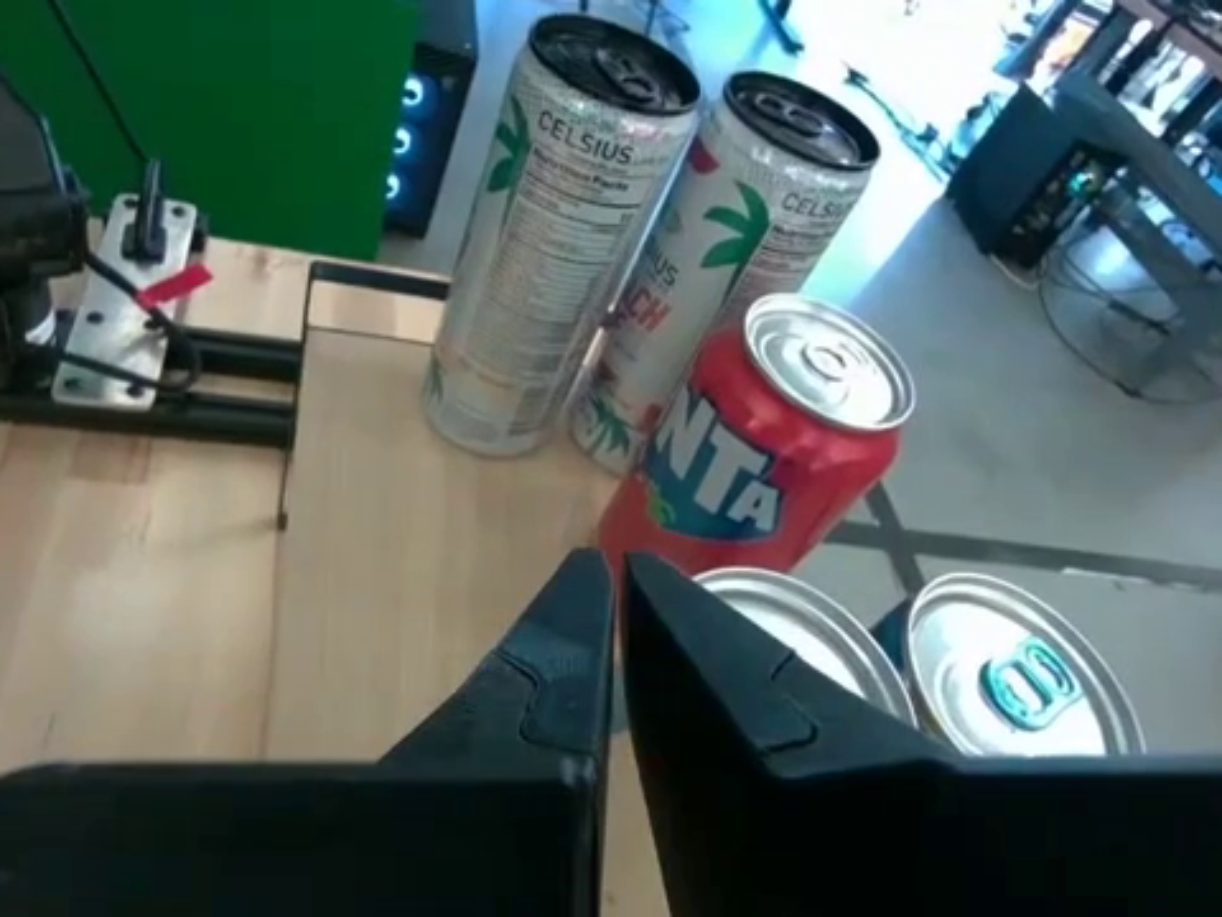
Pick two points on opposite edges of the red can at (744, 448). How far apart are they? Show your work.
Real span ≈ 5.9 cm
Edge pixels: (672, 405), (847, 510)
Span in pixels = √((847 - 672)² + (510 - 405)²) = 204 px
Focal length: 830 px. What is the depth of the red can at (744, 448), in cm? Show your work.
Depth = focal length · real span / span in pixels = 830 · 5.9 / 204 = 24.0 cm
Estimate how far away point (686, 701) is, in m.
0.07
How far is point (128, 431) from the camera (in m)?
0.46
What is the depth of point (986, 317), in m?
2.72
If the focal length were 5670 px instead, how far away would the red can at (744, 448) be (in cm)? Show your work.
Depth = focal length · real span / span in pixels = 5670 · 5.9 / 204 = 164.0 cm
